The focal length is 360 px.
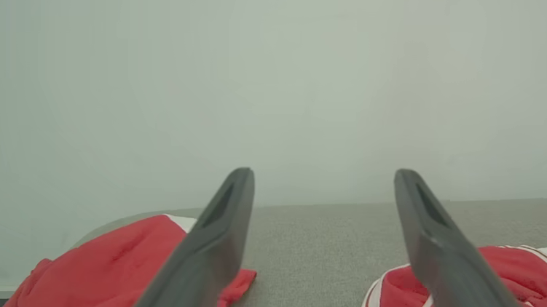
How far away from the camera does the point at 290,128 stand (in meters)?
0.651

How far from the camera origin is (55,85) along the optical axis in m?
0.666

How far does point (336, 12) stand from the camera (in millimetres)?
591

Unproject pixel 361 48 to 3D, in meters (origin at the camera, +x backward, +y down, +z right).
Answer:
(-0.602, -0.182, 0.154)

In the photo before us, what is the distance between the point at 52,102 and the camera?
2.211ft

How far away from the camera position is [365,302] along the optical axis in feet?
0.938

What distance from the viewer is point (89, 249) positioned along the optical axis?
0.366 meters

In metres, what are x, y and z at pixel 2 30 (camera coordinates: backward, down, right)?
(-0.647, -0.211, -0.465)

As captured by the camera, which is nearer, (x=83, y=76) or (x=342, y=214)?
(x=342, y=214)

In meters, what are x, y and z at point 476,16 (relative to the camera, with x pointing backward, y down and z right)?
(-0.572, -0.236, 0.347)

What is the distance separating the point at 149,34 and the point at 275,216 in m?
0.388

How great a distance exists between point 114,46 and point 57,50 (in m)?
0.102

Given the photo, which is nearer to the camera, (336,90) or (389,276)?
(389,276)

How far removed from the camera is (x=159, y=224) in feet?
1.350

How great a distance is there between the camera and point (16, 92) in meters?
0.675

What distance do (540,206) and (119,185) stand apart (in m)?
0.719

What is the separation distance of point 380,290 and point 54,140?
0.660 meters

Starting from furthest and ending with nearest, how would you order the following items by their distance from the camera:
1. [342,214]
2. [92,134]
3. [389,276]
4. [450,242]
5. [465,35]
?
[92,134], [465,35], [342,214], [389,276], [450,242]

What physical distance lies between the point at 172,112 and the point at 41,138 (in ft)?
0.841

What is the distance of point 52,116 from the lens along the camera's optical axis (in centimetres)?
68.2

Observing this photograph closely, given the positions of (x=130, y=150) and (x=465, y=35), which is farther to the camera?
(x=130, y=150)

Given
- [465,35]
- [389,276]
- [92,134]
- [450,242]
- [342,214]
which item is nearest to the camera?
[450,242]

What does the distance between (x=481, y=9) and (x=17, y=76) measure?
2.688 feet
